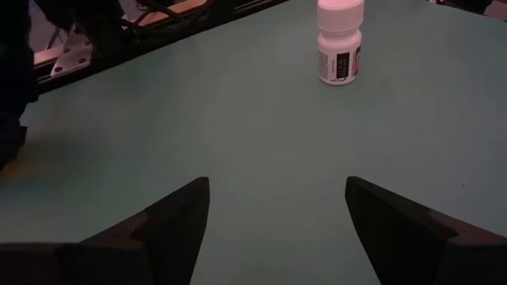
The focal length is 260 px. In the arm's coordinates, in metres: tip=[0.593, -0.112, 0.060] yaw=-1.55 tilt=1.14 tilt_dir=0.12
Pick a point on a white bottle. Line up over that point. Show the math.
White bottle: at (341, 43)
Where the gripper would land: (294, 241)
Offset right in the picture ≈ 0.055 m
Offset up in the picture ≈ 0.129 m
Picture right, in the arm's axes = (cos(yaw), sin(yaw)) = (cos(-1.55), sin(-1.55)) = (0.021, -1.000)
Picture up, in the arm's axes = (-sin(yaw), cos(yaw)) = (1.000, 0.021)
Move = offset right · picture right + offset up · picture up = 0.055 · (0.021, -1.000) + 0.129 · (1.000, 0.021) = (0.130, -0.052) m
New position = tip + move = (0.593, -0.112) + (0.130, -0.052) = (0.723, -0.164) m
Distance to move = √(0.130² + (-0.052)²) = 0.140 m
Lined up before the move (within 0.02 m)? 0.140 ≥ 0.02, so no
